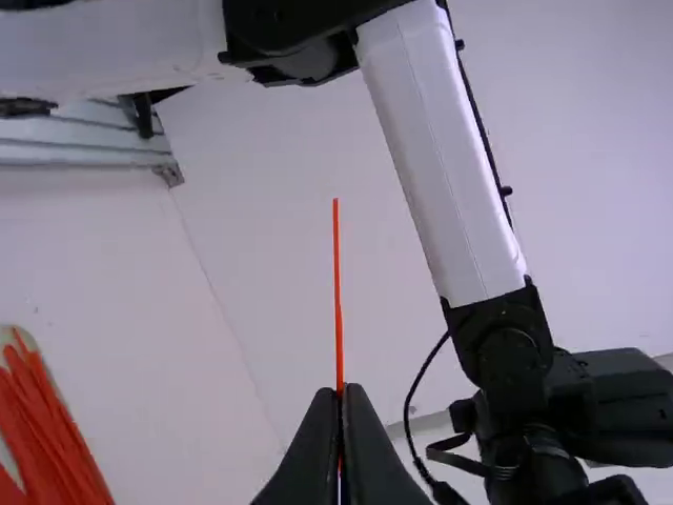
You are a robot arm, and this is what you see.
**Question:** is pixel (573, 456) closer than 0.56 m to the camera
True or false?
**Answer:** true

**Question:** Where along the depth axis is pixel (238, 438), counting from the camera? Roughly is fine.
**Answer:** approximately 0.76 m

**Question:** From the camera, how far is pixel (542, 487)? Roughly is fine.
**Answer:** approximately 0.22 m

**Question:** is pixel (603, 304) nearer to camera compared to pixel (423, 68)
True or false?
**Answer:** false

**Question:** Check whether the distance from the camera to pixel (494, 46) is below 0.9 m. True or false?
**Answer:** true

